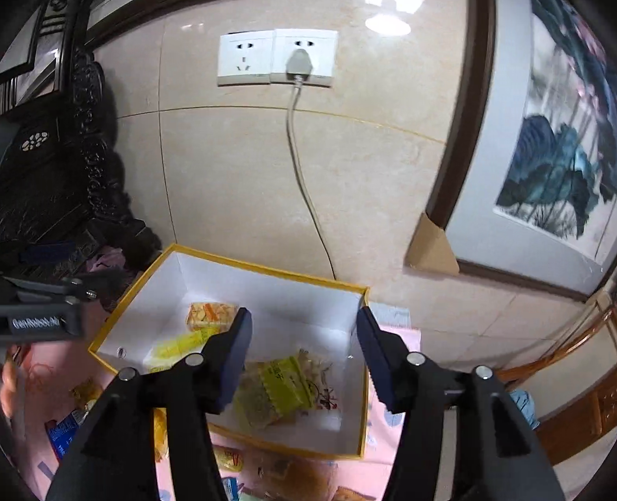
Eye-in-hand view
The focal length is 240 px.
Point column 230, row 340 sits 8.8 cm from the camera.
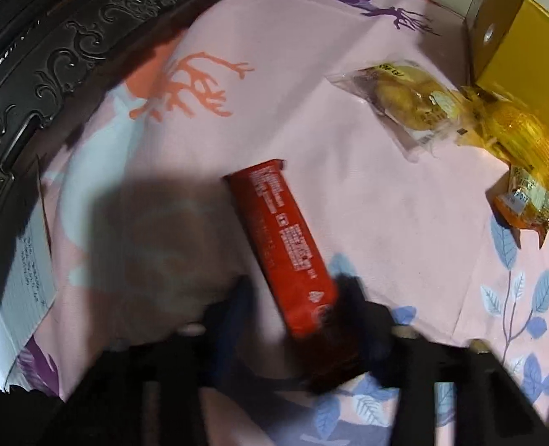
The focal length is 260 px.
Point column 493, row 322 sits 10.7 cm from the camera.
